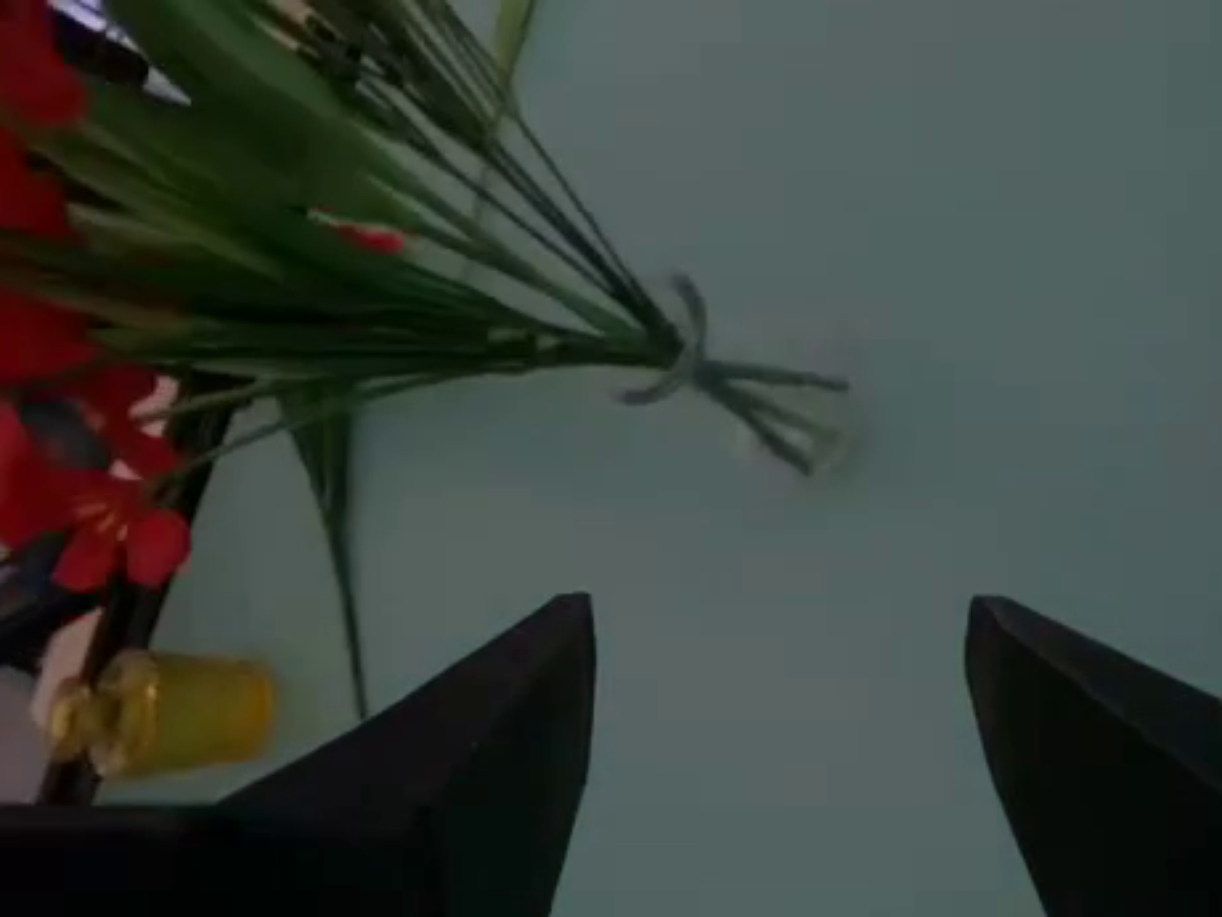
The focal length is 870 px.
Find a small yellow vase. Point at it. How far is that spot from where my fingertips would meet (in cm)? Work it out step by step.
Where the fingertips would meet: pixel (792, 627), depth ~ 10.9 cm
Small yellow vase: pixel (173, 714), depth ~ 46.6 cm
Ahead = object depth - fingertip depth = 46.6 - 10.9 = 35.7 cm
Right of the fingertips ~ -30.2 cm
Down from the fingertips ~ 10.9 cm
Straight-line distance = sqrt(ahead**2 + right**2 + down**2) = sqrt(35.7**2 + (-30.2)**2 + 10.9**2) = 48.0 cm
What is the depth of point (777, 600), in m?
0.34
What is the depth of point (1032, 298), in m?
0.30
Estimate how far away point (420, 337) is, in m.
0.20
